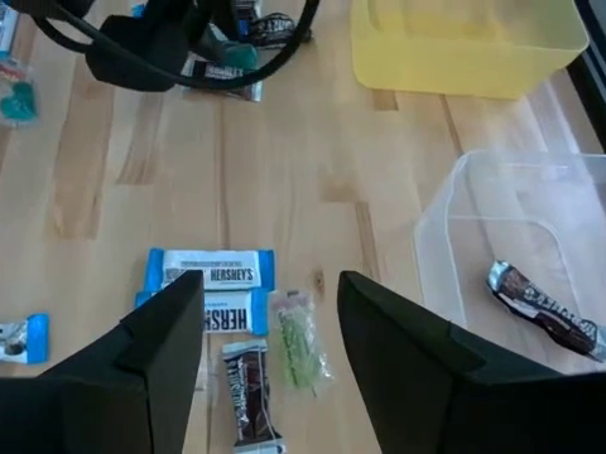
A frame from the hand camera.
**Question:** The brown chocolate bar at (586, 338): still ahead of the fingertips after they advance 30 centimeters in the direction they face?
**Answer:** No.

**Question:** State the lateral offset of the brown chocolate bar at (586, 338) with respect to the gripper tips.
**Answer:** 22.3 centimeters right.

